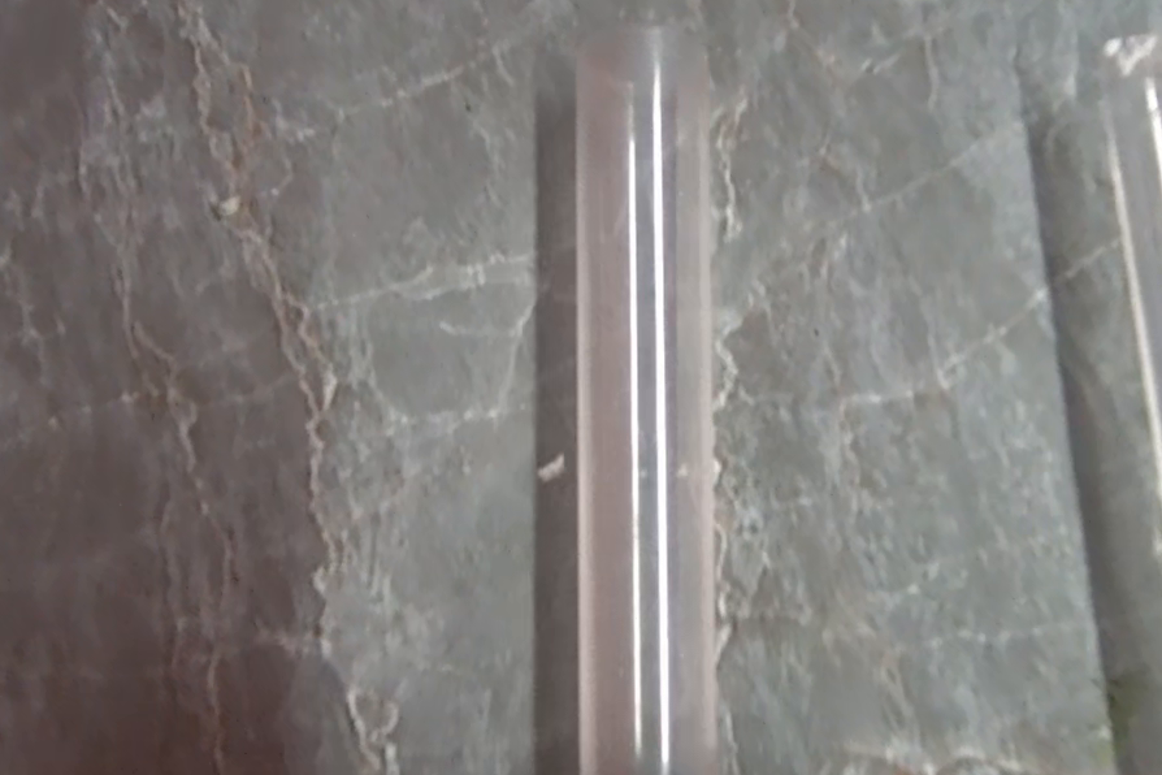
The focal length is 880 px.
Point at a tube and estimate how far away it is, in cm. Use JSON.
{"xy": [645, 77], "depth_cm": 10.6}
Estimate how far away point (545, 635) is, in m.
0.104
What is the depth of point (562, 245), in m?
0.108
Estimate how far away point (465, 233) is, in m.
0.110
